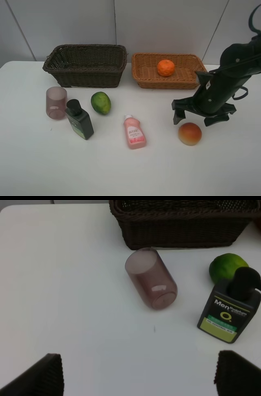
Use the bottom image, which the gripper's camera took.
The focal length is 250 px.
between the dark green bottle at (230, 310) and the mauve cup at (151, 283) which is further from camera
the mauve cup
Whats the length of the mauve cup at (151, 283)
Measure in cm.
11.3 cm
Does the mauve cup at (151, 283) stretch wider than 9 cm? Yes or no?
no
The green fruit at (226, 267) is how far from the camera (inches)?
17.3 in
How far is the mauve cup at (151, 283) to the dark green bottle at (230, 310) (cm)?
12.9 cm
